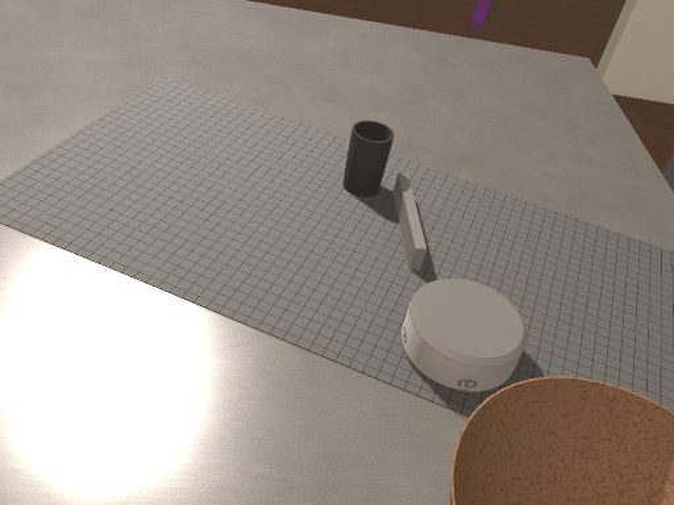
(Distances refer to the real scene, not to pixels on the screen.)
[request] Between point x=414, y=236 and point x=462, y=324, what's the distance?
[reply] approx. 4.4 inches
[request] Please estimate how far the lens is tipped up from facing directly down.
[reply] approx. 51°
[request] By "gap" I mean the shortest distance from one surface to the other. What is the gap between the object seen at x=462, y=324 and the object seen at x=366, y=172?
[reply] approx. 5.7 inches
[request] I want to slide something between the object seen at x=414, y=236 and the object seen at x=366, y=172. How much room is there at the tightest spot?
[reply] approx. 0.5 inches
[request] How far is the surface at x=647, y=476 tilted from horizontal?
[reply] approx. 63°
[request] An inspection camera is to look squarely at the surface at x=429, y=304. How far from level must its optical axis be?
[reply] approx. 90°
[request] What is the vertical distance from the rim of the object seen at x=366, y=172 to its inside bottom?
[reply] approx. 2.2 inches
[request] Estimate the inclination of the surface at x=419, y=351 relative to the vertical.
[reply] approx. 0°
